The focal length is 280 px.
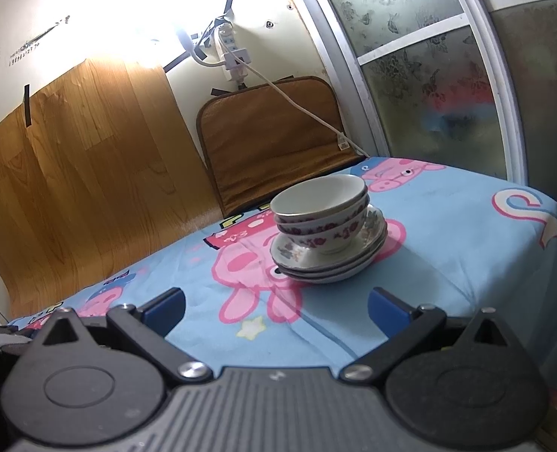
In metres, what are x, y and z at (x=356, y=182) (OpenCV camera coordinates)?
(0.074, -0.042, 0.260)

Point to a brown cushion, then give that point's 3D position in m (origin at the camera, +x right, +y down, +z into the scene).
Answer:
(271,140), at (-0.017, -0.215, 0.685)

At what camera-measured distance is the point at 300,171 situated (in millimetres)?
700

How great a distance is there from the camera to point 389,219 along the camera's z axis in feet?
1.04

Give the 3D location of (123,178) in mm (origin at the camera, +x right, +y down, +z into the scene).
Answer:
(-388, -120, 622)

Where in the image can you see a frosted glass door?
(433, 80)

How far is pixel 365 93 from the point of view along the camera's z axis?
0.67m

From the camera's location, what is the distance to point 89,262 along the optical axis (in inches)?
24.85

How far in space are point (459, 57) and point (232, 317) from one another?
55.1cm

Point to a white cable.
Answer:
(300, 108)

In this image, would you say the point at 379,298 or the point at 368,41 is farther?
the point at 368,41

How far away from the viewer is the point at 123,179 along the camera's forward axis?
623 mm

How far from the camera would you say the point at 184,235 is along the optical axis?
684mm

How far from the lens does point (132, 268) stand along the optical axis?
1.857 ft

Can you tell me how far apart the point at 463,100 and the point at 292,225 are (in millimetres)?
452

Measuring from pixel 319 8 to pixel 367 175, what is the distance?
0.53 m

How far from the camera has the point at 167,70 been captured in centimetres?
58.9

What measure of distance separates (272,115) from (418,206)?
47.2 cm

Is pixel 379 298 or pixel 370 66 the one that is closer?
pixel 379 298

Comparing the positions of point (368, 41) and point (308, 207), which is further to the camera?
point (368, 41)
